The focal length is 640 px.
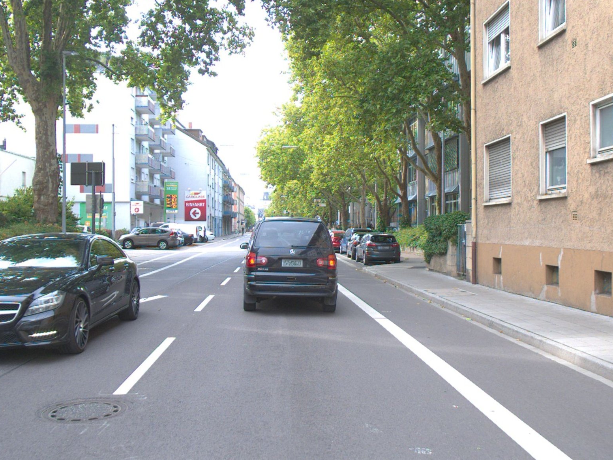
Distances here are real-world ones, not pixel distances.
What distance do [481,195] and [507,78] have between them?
3.08 m

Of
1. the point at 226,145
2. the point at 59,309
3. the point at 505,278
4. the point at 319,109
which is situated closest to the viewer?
the point at 59,309

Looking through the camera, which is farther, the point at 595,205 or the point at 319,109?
the point at 319,109

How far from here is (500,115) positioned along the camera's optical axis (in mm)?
15338

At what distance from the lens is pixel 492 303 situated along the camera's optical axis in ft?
41.1

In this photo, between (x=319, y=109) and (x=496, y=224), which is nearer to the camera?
(x=496, y=224)

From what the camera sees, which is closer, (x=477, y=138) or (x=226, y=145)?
(x=477, y=138)

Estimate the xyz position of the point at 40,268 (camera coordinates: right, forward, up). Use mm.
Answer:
(-3564, 8503, -488)

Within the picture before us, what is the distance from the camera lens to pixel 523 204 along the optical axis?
14.1 m

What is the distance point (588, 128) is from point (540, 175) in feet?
6.85

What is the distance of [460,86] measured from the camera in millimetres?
24230

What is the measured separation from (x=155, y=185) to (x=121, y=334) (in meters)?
70.6

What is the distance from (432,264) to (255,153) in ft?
147

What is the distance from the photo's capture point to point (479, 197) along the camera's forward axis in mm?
16965

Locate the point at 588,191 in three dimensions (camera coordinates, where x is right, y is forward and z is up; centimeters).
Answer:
(494, 1121, 65)

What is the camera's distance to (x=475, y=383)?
20.7ft

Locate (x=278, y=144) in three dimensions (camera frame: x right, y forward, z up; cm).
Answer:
(-285, 6542, 838)

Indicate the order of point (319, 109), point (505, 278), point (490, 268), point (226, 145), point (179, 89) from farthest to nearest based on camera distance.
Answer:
point (226, 145) → point (319, 109) → point (179, 89) → point (490, 268) → point (505, 278)

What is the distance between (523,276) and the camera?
14.1m

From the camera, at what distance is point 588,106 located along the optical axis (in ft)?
36.6

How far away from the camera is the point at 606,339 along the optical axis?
822 cm

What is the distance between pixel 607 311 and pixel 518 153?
4756 millimetres

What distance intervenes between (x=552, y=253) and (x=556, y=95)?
2.93 meters
